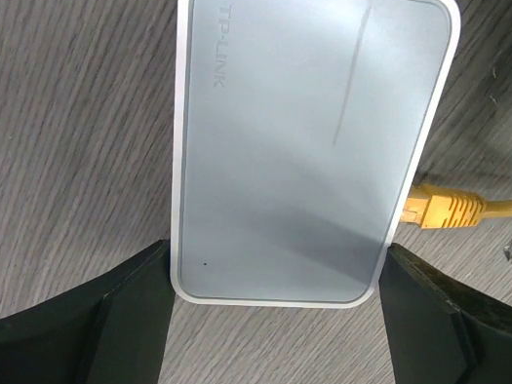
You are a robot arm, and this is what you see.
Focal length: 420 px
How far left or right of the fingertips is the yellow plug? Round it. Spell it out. right by five centimetres
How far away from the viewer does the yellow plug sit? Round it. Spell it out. fourteen centimetres
